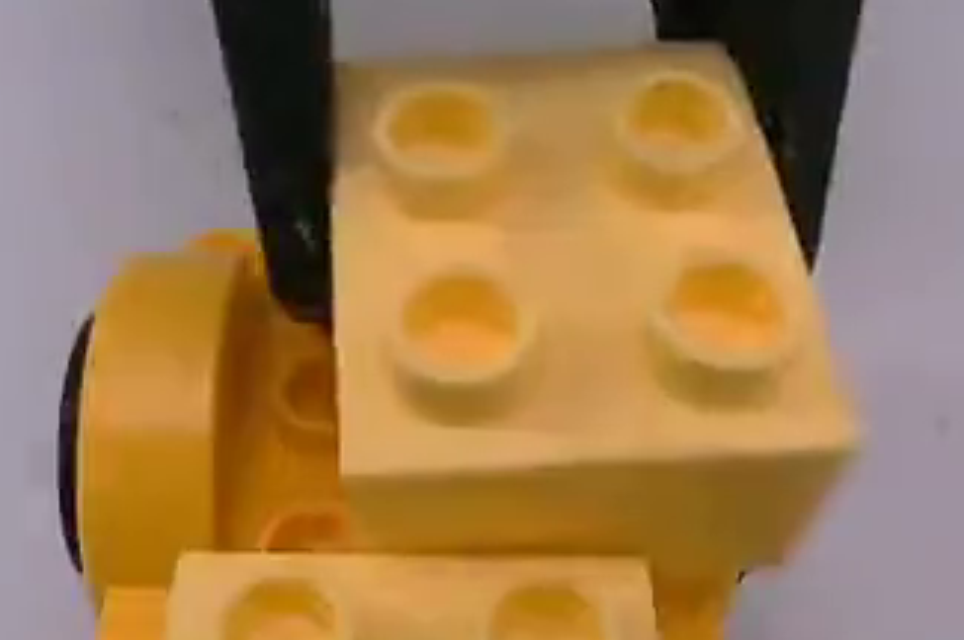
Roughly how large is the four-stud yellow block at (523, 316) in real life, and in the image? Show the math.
True size: about 3.3 cm
Edge pixels: (339, 324), (819, 304)
Size in the image = sqrt((819 - 339)^2 + (324 - 304)^2) = 480 px
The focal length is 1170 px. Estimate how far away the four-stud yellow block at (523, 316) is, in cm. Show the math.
Distance from the camera = focal length * true size / size in the image = 1170 * 3.3 / 480 = 8.0 cm
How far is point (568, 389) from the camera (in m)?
0.08
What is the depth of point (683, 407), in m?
0.08
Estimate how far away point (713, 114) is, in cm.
8.7
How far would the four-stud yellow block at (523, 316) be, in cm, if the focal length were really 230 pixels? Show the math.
Distance from the camera = focal length * true size / size in the image = 230 * 3.3 / 480 = 1.6 cm
